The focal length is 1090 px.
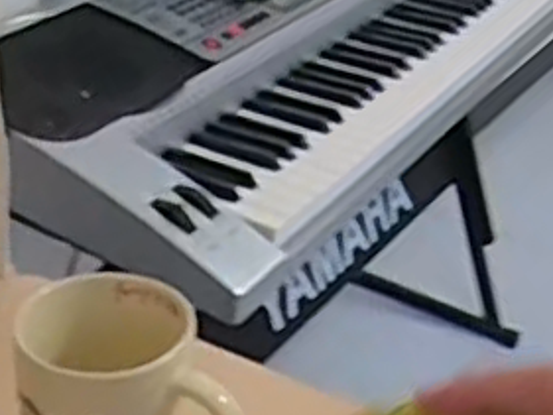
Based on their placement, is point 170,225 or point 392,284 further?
point 392,284

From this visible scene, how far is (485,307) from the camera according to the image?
71.66 inches

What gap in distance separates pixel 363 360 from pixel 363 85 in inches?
36.87

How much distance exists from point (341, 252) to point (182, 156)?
511mm

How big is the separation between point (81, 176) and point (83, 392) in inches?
16.12

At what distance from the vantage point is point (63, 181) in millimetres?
874

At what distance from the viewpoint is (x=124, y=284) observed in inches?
20.78

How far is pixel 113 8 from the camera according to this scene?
3.637 ft

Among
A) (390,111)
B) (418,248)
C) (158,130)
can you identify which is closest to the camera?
(158,130)

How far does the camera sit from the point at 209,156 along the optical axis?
38.60 inches

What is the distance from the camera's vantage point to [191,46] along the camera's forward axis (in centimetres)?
108.3

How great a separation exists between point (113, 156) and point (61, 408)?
0.432 meters

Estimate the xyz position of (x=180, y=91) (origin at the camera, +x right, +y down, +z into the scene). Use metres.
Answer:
(-0.089, -0.108, 1.011)

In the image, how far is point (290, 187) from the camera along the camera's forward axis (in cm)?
95.3

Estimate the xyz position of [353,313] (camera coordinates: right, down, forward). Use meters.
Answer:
(0.138, 0.191, 1.976)

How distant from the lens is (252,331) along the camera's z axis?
51.22 inches

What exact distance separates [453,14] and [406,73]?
0.198 metres

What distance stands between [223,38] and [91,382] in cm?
68.5

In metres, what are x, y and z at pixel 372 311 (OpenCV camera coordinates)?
(0.171, 0.185, 1.953)

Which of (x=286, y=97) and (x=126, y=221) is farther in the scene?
(x=286, y=97)

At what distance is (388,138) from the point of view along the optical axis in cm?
104.3

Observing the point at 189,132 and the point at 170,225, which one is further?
the point at 189,132

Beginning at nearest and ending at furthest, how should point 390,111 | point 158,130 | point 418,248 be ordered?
point 158,130 < point 390,111 < point 418,248
